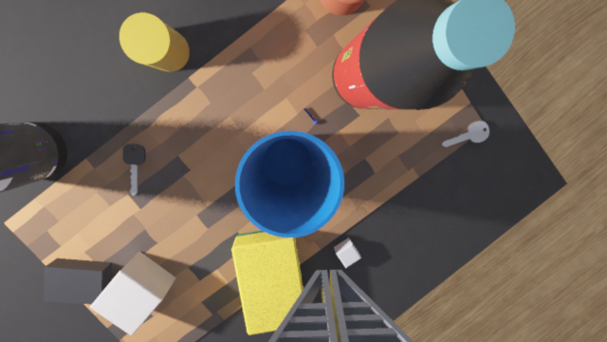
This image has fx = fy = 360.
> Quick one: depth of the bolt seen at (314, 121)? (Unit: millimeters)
360
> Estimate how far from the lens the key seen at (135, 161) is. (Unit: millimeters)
357
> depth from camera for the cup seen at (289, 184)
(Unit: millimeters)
370
